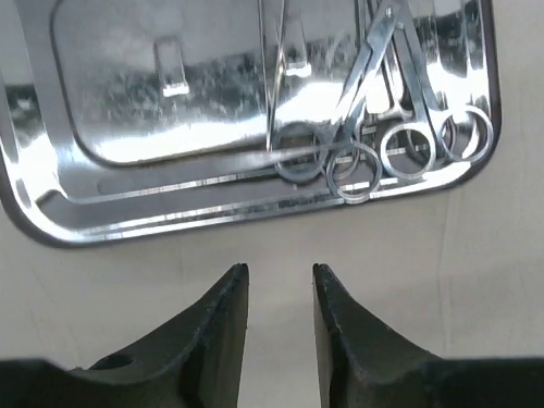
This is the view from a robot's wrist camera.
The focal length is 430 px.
Operator: Along the approach vector, what's the offset from the TCP to the small shiny rectangular steel tray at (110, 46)? Roughly is fine.
Robot: ~112 mm
Operator: Does the end effector have to travel left to line up with the small shiny rectangular steel tray? Yes or no?
Robot: yes
